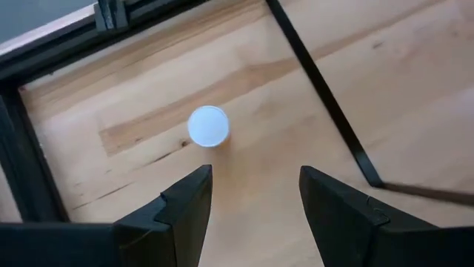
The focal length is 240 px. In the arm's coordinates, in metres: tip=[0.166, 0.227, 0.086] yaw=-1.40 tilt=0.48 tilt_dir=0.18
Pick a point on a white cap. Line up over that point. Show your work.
White cap: at (208, 122)
Where the gripper would land: (251, 172)
Gap right in the picture ≈ -0.029 m
Gap up in the picture ≈ 0.032 m
Picture right, in the arm's axes = (cos(yaw), sin(yaw)) = (cos(-1.40), sin(-1.40)) = (0.170, -0.985)
Picture up, in the arm's axes = (-sin(yaw), cos(yaw)) = (0.985, 0.170)
Move = gap right · picture right + gap up · picture up = -0.029 · (0.170, -0.985) + 0.032 · (0.985, 0.170) = (0.027, 0.034) m
Goal = tip + move = (0.166, 0.227) + (0.027, 0.034) = (0.193, 0.261) m
Distance to move = √(0.027² + 0.034²) = 0.043 m
Lined up to begin with (within 0.02 m)? 0.043 ≥ 0.02, so no
